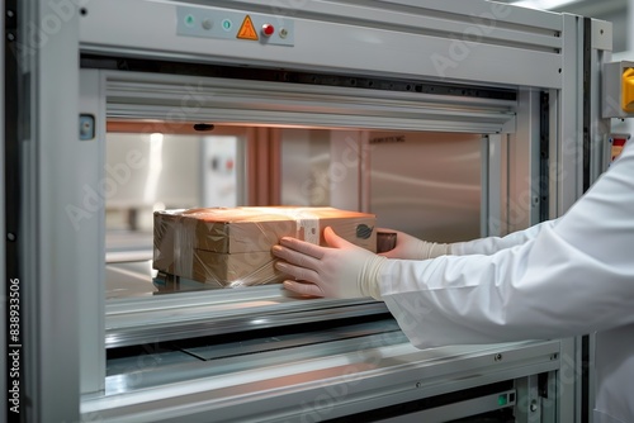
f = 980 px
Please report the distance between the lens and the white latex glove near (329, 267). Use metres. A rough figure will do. 1.8 meters
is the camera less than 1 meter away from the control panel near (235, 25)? no
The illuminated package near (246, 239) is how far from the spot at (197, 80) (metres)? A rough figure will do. 0.3 meters
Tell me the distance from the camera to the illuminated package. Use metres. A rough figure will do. 1.8 meters
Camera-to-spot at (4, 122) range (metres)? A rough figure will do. 1.4 meters
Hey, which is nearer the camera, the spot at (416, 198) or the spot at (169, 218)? the spot at (169, 218)
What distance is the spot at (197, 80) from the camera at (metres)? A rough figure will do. 1.6 meters
